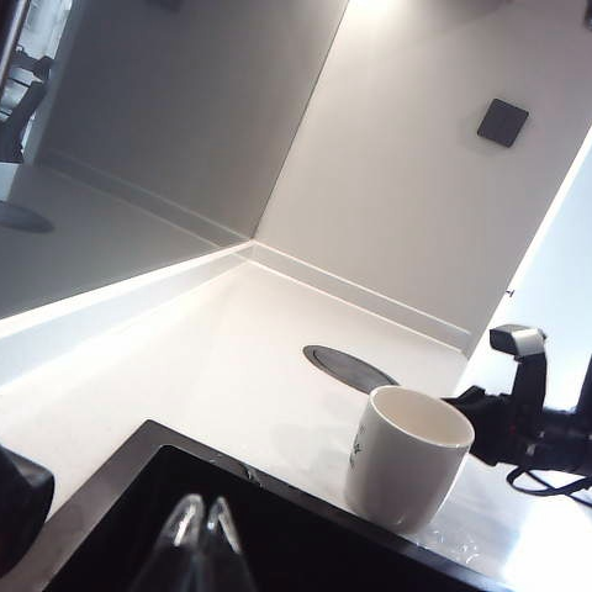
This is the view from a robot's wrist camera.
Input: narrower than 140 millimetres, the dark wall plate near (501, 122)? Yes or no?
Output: Yes.
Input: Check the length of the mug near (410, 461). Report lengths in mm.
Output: 123
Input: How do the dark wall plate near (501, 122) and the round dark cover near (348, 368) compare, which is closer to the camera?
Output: round dark cover
